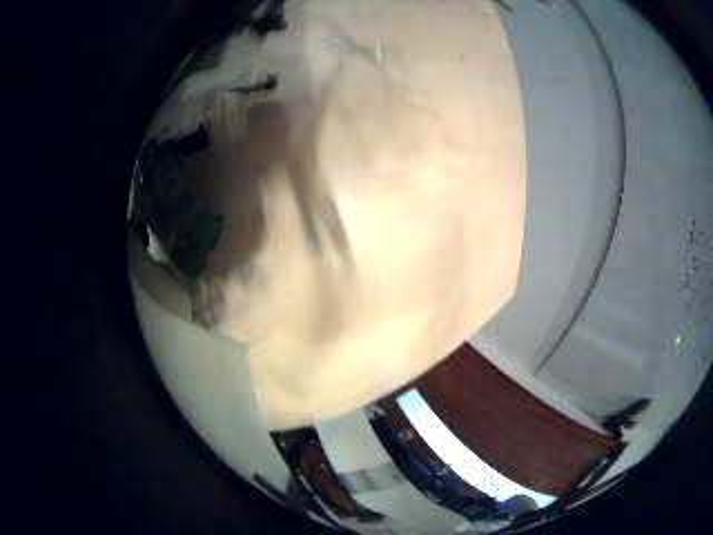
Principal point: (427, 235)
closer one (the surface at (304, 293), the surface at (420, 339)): surface at (304, 293)
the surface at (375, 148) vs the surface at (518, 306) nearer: surface at (375, 148)
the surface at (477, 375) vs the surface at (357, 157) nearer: surface at (357, 157)
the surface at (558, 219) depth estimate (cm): 53.2
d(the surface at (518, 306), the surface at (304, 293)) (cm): 103.5
